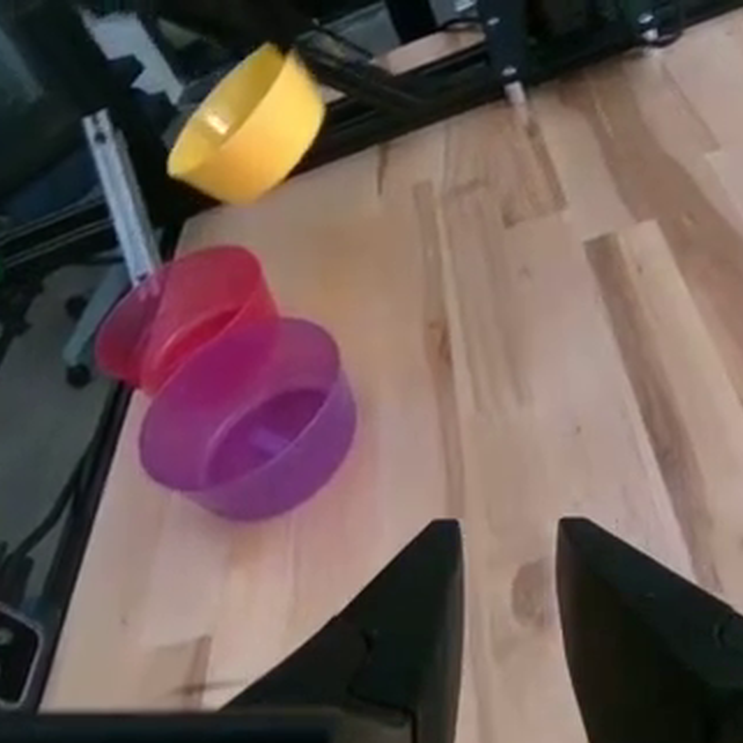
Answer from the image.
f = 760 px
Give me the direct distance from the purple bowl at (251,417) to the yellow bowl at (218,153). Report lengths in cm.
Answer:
16.3cm.
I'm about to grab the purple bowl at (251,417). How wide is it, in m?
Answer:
0.116m.
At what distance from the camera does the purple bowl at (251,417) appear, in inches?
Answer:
17.9in.
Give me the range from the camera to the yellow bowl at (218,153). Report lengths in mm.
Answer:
460mm.
